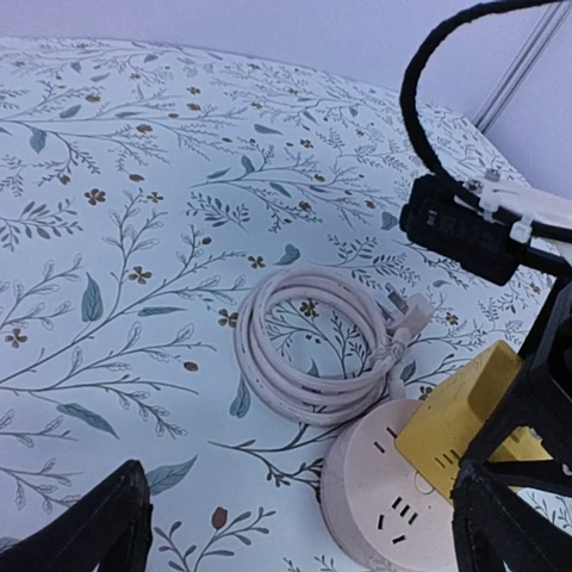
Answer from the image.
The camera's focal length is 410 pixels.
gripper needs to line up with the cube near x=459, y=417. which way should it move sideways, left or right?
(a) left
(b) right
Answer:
(b) right
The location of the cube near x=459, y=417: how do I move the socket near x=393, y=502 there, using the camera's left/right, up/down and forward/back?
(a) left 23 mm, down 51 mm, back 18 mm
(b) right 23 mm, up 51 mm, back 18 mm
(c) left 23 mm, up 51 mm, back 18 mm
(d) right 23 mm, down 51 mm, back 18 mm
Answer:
(b) right 23 mm, up 51 mm, back 18 mm
